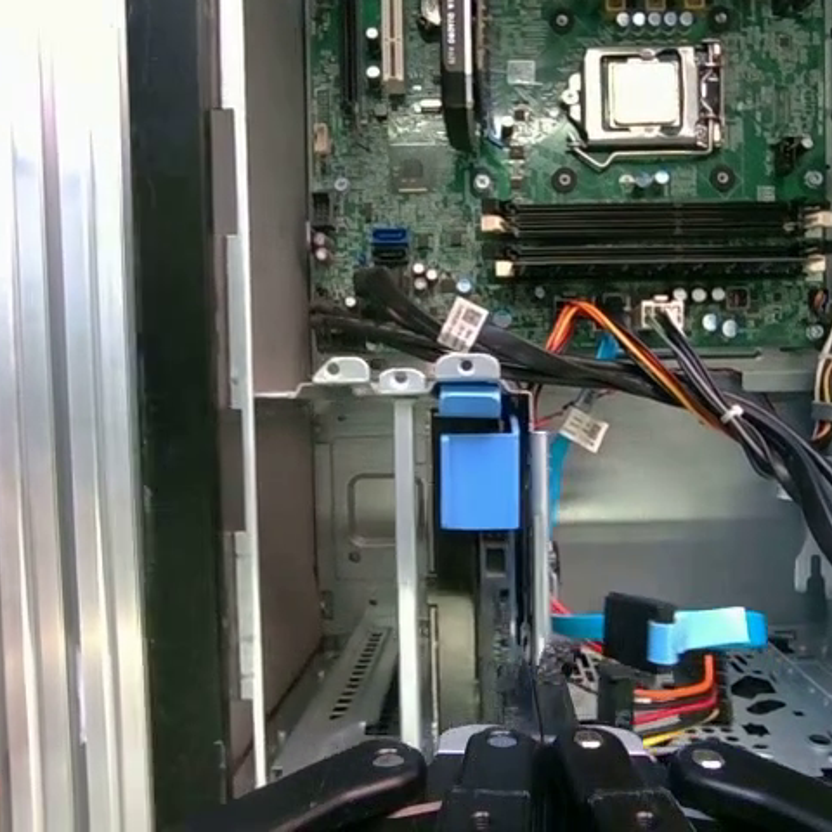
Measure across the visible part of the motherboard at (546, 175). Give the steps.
Physical size: about 24.2 cm
Edge pixels: (311, 175), (825, 175)
Size in pixels = 825 - 311 = 514 px
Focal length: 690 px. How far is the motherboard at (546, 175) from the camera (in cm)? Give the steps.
Depth = focal length * physical size / size in pixels = 690 * 24.2 / 514 = 32.5 cm
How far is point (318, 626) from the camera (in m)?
0.32
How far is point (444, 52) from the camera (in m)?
0.25
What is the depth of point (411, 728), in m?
0.19
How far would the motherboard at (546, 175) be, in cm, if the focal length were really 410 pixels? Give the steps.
Depth = focal length * physical size / size in pixels = 410 * 24.2 / 514 = 19.3 cm
